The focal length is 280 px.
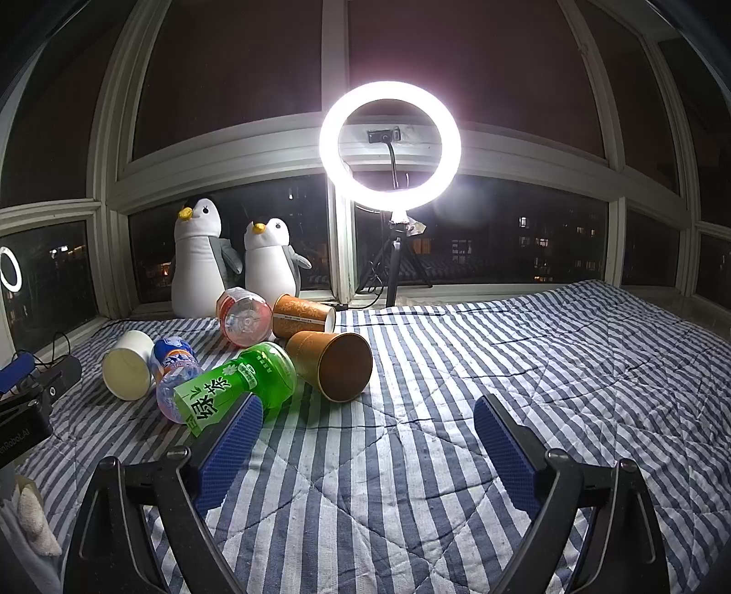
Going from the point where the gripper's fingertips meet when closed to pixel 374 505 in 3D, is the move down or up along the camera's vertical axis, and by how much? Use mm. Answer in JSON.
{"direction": "down", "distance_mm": 94}

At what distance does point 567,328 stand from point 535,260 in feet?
1.21

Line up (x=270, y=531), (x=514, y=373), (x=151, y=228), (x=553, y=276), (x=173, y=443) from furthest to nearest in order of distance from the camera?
1. (x=553, y=276)
2. (x=151, y=228)
3. (x=514, y=373)
4. (x=173, y=443)
5. (x=270, y=531)

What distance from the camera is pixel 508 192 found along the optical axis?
2.090ft

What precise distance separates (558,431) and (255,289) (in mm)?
588

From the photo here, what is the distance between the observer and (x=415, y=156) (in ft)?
1.76

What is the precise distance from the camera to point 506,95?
20.34 inches

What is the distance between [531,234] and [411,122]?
448 millimetres

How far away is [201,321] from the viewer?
1.718ft

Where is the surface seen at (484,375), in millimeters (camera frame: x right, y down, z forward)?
(142, 71, 315)

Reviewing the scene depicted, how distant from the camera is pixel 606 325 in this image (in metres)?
0.39

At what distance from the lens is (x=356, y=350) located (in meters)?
0.30

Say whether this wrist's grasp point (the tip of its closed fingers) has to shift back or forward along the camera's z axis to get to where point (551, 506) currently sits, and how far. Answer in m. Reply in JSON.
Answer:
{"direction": "back", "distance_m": 0.084}

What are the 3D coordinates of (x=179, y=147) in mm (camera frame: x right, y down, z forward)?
(-481, -435, 504)

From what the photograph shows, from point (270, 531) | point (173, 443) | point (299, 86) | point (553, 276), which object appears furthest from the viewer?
point (553, 276)

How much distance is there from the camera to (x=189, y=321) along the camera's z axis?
1.710 ft

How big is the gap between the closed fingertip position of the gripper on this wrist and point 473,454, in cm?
13.7

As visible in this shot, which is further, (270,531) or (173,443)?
(173,443)

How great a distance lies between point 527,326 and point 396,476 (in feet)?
1.25

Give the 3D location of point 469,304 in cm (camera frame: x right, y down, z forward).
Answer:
(20.7, -2.5, 54.1)

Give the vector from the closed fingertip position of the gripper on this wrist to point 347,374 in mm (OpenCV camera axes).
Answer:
(-22, 27, 176)

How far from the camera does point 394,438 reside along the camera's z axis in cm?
23.1

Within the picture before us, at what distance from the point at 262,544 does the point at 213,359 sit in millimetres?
311

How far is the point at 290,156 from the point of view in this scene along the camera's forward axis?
53.8 centimetres

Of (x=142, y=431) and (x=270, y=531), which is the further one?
(x=142, y=431)

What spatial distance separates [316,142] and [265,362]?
50.7 cm

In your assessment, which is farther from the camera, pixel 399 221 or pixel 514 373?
pixel 399 221
